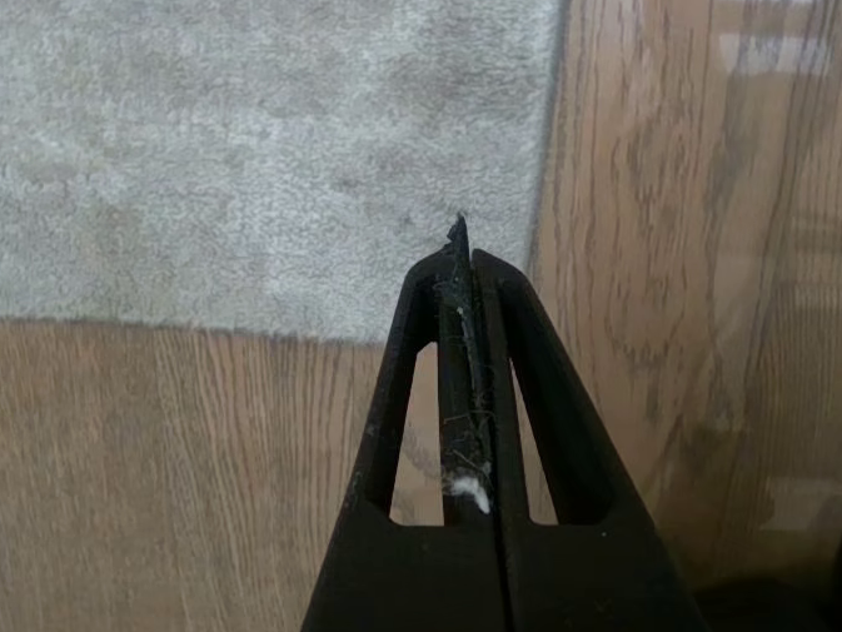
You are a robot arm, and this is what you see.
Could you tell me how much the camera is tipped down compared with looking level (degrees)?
66
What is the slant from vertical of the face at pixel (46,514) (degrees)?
90
